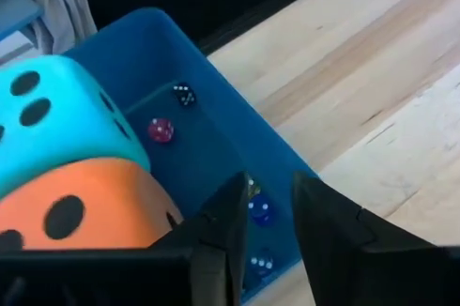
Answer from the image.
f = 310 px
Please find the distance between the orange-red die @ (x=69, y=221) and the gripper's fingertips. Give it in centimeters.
Roughly 8.0 cm.
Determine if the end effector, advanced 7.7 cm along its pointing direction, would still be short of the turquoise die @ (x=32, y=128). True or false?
False.
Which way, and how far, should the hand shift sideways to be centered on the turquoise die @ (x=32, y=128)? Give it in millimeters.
Left 112 mm.
